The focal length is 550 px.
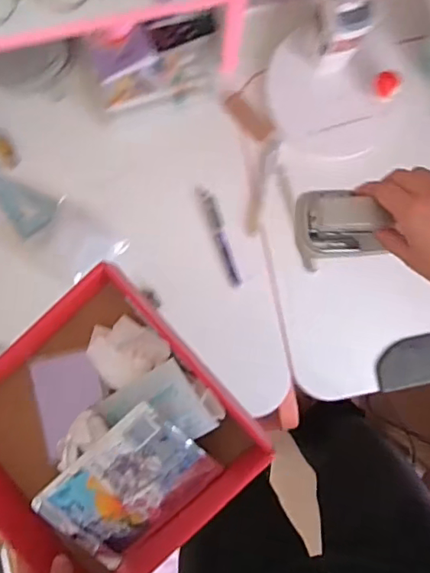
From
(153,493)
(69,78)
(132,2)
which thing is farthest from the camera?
(69,78)

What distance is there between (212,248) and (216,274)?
33 millimetres

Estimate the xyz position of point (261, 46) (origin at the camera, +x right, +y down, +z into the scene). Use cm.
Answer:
(5.7, -29.7, 69.3)

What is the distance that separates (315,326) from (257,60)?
34.3 centimetres

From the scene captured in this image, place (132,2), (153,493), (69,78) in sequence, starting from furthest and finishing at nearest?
(69,78) → (132,2) → (153,493)

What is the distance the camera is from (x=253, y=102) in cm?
70.2

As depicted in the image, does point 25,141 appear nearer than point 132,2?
No

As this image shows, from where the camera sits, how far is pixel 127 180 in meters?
0.688

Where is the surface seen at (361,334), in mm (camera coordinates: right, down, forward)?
(190, 63, 716)

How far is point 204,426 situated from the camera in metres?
0.462

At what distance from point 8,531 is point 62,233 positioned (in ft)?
1.128

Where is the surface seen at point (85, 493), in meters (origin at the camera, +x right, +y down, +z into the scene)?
(-0.111, 0.179, 0.471)

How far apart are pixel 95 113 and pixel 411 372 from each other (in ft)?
1.695

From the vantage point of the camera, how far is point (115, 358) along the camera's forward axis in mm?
484

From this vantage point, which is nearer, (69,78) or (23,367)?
(23,367)

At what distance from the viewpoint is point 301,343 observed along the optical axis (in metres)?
0.720

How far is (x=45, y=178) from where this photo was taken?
68.9 cm

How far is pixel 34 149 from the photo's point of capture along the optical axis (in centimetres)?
69.5

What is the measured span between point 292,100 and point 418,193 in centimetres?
31.9

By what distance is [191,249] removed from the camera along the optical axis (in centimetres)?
70.3

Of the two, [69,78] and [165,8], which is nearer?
[165,8]

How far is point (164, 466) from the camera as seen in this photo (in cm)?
46.8

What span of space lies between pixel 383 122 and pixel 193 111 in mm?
238
